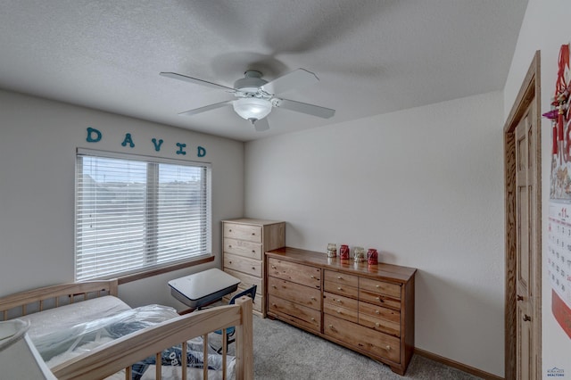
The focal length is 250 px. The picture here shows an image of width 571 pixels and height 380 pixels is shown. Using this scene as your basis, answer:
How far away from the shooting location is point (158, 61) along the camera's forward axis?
5.41 ft

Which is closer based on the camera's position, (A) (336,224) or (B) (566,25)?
(B) (566,25)

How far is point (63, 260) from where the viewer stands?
238 cm

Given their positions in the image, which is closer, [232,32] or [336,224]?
[232,32]

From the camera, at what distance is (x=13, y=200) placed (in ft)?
6.93

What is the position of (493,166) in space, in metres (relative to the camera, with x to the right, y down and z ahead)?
(1.78, -0.20, 2.13)

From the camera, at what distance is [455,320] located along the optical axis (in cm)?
229

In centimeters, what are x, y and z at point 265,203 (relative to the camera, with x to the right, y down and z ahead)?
(-31, 21, 384)

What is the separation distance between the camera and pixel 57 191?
92.0 inches

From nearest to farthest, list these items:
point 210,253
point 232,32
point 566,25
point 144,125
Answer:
point 566,25 → point 232,32 → point 144,125 → point 210,253

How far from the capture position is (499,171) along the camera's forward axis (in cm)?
211

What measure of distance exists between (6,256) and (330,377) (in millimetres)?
2937

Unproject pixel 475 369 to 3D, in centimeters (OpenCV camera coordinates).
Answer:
(168, 158, 219)

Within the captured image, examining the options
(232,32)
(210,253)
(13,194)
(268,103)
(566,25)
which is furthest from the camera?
(210,253)

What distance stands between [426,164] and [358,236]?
3.49 ft

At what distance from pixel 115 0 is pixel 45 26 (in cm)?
51

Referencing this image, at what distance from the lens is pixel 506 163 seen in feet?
6.61

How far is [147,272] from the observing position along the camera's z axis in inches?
116

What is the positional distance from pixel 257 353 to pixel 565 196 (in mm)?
2676

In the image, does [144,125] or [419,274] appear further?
[144,125]

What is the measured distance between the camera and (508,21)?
127 centimetres

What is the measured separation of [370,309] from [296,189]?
172 centimetres

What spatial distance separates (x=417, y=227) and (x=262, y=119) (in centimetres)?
185
